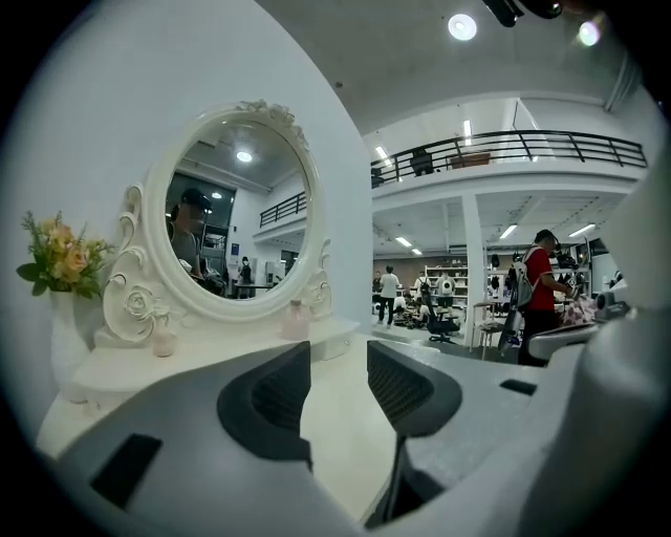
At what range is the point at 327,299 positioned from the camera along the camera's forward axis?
0.61m

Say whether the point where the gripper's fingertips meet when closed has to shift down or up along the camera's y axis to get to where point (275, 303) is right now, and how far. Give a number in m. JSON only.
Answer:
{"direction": "down", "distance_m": 0.055}

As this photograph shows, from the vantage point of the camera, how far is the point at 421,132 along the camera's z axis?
2.99 metres

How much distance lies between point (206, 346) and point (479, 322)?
2782mm

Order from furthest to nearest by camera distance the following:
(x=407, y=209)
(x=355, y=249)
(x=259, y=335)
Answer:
(x=407, y=209), (x=355, y=249), (x=259, y=335)

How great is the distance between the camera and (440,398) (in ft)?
0.11

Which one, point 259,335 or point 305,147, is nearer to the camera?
point 259,335

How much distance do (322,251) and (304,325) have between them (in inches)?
11.25

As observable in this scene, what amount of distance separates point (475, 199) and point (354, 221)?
8.114ft

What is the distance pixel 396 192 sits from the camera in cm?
272.9

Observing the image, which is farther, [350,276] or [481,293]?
[481,293]

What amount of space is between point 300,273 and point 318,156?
50.0cm

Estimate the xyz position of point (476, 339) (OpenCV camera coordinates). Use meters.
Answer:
(2.002, 1.060, 1.725)

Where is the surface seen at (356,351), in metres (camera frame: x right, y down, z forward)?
(0.068, 0.304, 0.516)

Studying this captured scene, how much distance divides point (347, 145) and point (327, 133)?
0.21 m

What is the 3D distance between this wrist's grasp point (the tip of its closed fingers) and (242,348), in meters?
0.32

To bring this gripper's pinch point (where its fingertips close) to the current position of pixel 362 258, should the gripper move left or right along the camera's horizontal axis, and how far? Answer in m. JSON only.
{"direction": "right", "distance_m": 0.136}

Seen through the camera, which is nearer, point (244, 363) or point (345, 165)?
point (244, 363)

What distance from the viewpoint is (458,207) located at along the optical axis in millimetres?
2522

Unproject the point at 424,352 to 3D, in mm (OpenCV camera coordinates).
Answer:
(41, 42, 65)

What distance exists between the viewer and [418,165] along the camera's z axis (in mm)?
2769

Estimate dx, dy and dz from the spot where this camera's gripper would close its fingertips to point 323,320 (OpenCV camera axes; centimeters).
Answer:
(-6.3, 15.8, 48.3)

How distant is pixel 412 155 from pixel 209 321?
4.20 metres

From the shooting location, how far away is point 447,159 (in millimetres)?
2437

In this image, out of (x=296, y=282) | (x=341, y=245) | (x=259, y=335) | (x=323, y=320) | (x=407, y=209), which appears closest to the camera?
(x=259, y=335)

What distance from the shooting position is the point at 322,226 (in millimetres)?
594

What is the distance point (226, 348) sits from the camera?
284 mm
